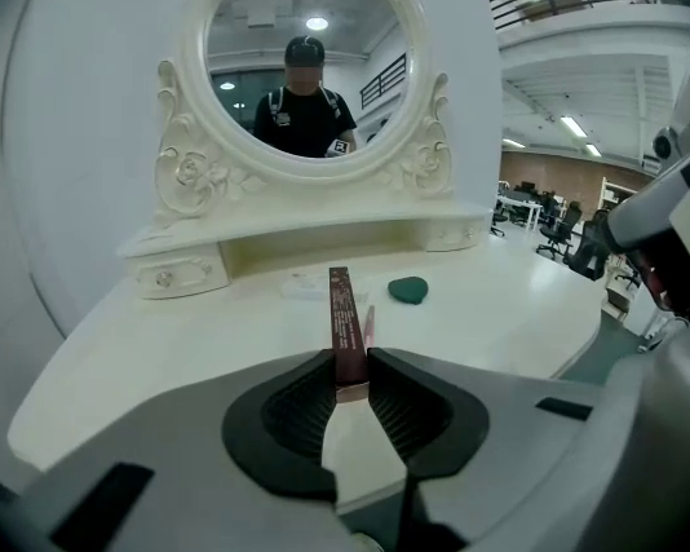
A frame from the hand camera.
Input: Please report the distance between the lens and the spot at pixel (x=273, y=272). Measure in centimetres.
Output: approximately 33.6cm
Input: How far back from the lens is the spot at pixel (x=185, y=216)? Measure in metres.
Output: approximately 0.311m
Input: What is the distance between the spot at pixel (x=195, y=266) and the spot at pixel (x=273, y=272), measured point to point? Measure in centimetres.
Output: approximately 12.8cm
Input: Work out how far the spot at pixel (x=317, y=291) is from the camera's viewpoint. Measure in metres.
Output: approximately 0.264m
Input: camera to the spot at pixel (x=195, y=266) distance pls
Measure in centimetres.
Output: approximately 25.2cm
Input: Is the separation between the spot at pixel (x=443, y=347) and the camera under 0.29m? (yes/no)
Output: yes
